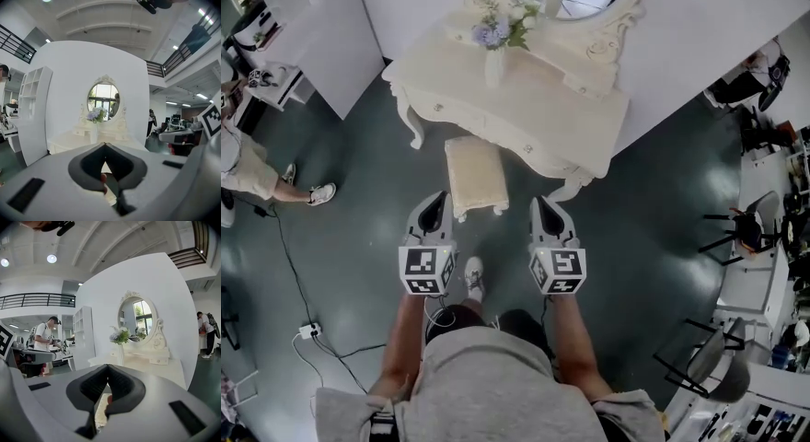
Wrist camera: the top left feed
<question>I want to know how far the point at <63, 77> is from the table at pixel <69, 139>.</question>
<answer>Approx. 43.5 inches</answer>
<question>Is the table at pixel <69, 139> further back in the scene than the point at <158, 100>?</question>
<answer>No</answer>
<question>Taking depth into account, what's the distance between the point at <158, 100> and the point at <117, 141>?</question>
<answer>Approx. 171.1 inches</answer>
<question>Can you tell how far the point at <117, 141> is from the camera?</question>
<answer>Approx. 27.3 inches</answer>
<question>Checking: how far is the point at <76, 88> from my camera right now?</question>
<answer>Approx. 36.9 inches</answer>
<question>How far is the point at <53, 98> to the point at <133, 70>?</question>
<answer>Approx. 59.3 inches</answer>
<question>How far is the point at <83, 118> to the point at <76, 88>?</question>
<answer>Approx. 19.6 inches</answer>
<question>Estimate depth: the point at <83, 118>.</question>
<answer>Approx. 33.7 inches</answer>
